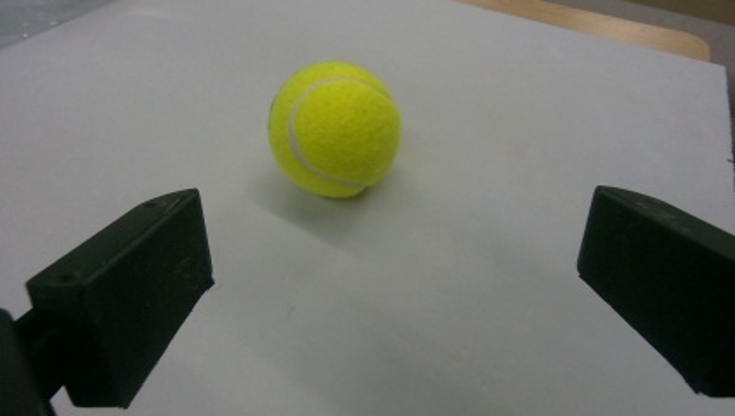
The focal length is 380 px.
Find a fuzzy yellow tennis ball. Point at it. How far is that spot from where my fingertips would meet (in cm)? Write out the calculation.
Where the fingertips would meet: pixel (396, 229), depth ~ 11.2 cm
Fuzzy yellow tennis ball: pixel (335, 129), depth ~ 15.8 cm
Forward = object depth - fingertip depth = 15.8 - 11.2 = 4.6 cm
Right of the fingertips ~ -2.2 cm
Down from the fingertips ~ -3.9 cm
Straight-line distance = sqrt(forward**2 + right**2 + down**2) = sqrt(4.6**2 + (-2.2)**2 + (-3.9)**2) = 6.4 cm
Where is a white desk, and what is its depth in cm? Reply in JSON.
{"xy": [520, 111], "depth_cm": 25.0}
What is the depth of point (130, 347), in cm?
6.3
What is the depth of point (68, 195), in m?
0.203
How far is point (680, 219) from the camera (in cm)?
7.0
